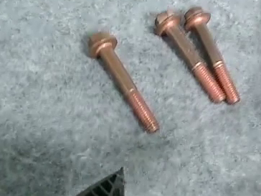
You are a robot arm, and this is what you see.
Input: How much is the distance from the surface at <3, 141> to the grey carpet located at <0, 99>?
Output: 1.2 inches
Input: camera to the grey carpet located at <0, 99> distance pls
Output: 8.5 inches
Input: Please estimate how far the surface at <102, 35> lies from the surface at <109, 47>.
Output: 0.4 inches
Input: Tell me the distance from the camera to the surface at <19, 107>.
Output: 8.5 inches
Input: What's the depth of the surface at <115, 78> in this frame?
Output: 8.8 inches
